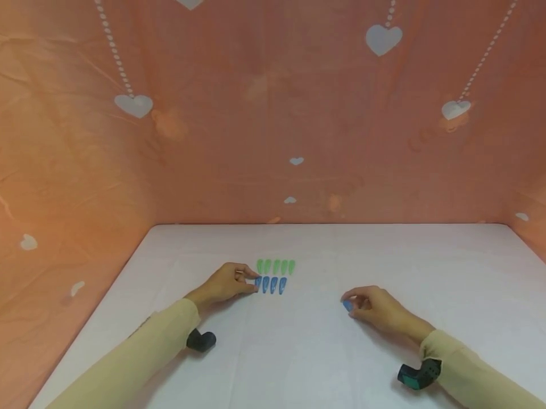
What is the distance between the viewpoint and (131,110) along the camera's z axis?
1.667 ft

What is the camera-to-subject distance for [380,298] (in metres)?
0.467

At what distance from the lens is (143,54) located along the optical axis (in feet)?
1.447

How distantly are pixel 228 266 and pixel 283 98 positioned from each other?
37.9 centimetres

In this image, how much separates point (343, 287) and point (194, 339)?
30.8 centimetres

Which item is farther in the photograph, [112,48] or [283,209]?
[283,209]

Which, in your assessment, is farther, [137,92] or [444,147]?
[444,147]

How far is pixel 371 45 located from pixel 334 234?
47.2 centimetres

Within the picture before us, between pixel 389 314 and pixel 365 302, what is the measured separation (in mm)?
88

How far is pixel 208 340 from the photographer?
47.0 cm

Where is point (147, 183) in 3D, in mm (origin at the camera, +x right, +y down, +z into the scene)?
(-271, -52, 629)

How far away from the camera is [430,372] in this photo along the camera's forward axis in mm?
370

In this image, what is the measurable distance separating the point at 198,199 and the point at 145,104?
0.863 ft

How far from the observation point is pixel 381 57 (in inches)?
16.86

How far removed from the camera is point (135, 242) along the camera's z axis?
27.29 inches

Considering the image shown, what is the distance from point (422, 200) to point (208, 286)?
0.576 meters

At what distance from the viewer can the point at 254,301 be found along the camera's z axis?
0.557 metres

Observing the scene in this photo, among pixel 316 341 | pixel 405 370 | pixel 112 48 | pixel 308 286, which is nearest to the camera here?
pixel 405 370

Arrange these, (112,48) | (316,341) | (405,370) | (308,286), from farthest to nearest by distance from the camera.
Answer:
1. (308,286)
2. (316,341)
3. (112,48)
4. (405,370)

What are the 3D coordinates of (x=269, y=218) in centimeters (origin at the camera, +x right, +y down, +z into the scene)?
(-0.8, 4.2, 74.7)

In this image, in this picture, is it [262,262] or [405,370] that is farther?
[262,262]

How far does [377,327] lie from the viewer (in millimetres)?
450

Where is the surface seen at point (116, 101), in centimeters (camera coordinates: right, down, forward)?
(-26.3, -19.6, 49.3)
